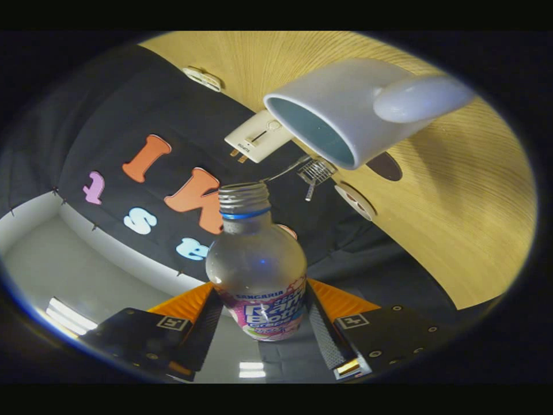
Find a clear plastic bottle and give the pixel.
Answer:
(257,259)

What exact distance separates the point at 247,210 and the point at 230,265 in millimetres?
35

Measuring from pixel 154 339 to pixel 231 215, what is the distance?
0.266ft

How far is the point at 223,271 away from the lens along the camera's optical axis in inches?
3.78

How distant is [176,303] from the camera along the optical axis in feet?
0.290

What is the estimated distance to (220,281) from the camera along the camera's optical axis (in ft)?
0.317

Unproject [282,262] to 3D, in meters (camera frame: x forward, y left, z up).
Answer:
(0.099, -0.004, -0.034)

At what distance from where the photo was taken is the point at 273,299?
0.098m

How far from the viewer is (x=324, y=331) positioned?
0.252 ft

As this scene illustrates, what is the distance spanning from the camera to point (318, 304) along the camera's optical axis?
100 millimetres

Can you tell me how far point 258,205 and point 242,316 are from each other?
8.6cm

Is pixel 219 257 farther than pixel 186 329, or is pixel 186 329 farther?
pixel 219 257

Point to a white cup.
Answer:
(344, 109)

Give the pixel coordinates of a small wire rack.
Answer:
[317, 172]

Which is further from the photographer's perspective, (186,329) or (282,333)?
(282,333)

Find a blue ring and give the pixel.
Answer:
(245, 215)

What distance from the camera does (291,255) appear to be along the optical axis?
0.105 metres

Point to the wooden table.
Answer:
(459, 230)

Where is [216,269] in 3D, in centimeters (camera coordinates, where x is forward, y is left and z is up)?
(9.8, 3.3, -4.0)

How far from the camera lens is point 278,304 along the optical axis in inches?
3.98

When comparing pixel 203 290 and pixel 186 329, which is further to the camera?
pixel 203 290

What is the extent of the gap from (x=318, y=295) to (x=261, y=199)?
0.080 m

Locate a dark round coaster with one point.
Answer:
(386,166)
